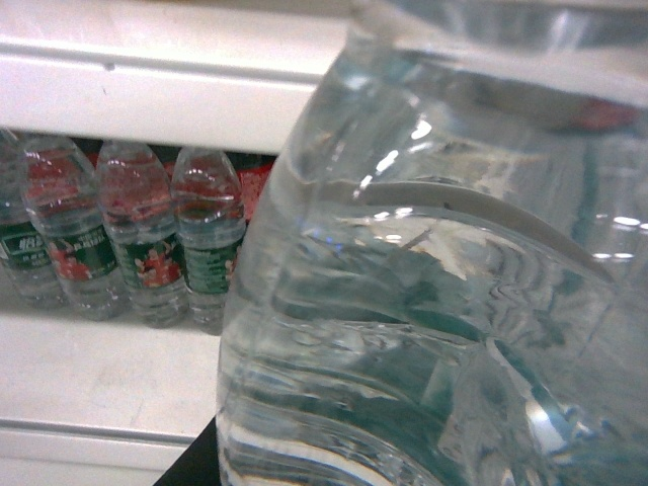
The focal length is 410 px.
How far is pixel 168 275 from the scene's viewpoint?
0.387 meters

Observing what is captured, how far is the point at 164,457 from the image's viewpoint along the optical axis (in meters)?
0.342

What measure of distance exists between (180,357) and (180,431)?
7.9cm

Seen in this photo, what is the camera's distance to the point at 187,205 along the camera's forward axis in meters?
0.341

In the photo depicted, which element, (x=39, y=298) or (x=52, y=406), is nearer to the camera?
(x=52, y=406)

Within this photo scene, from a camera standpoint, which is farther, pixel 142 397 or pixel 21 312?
pixel 21 312

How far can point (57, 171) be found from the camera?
0.334 meters

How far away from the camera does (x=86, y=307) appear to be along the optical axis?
417mm

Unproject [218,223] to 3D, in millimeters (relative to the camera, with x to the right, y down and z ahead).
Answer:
(-97, -25, 348)

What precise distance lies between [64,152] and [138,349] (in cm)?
19.7

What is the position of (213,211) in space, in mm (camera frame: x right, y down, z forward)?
(-100, -35, 343)

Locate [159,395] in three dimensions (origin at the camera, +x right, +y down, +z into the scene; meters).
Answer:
(-0.157, 0.131, 0.368)

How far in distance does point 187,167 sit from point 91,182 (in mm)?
93

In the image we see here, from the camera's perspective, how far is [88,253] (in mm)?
375

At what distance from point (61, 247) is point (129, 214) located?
0.078m

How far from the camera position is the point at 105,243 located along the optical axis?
38.3 centimetres

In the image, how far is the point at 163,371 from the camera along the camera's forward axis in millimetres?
388

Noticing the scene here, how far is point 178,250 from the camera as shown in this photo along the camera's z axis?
38.1 centimetres

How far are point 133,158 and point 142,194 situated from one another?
0.100 ft

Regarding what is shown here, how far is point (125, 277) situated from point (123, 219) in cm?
7.4

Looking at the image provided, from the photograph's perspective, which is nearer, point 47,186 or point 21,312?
point 47,186
